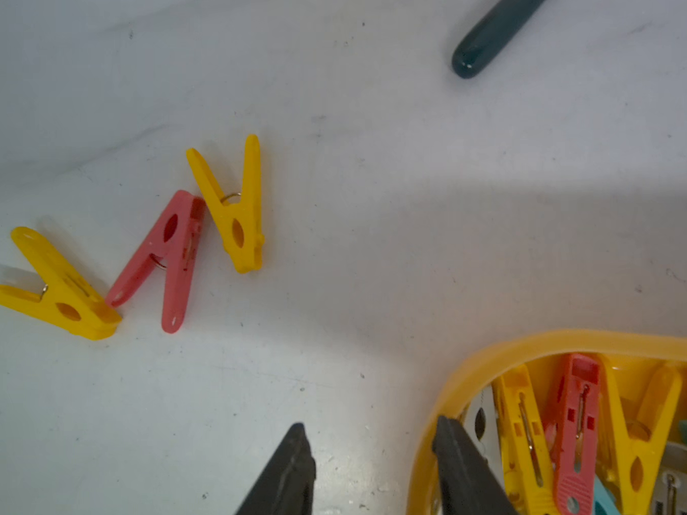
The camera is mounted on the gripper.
Is the separation between the spot at x=226, y=467 and the camera under 30 centimetres? Yes.
Is it more than 10 centimetres from the camera to the green-handled gold spoon at pixel x=510, y=9? Yes.
Estimate the true distance between the green-handled gold spoon at pixel x=510, y=9 and the spot at x=370, y=120. 7.6 centimetres.
Give me the range from the camera to the spot at x=174, y=241. 14.5 centimetres.
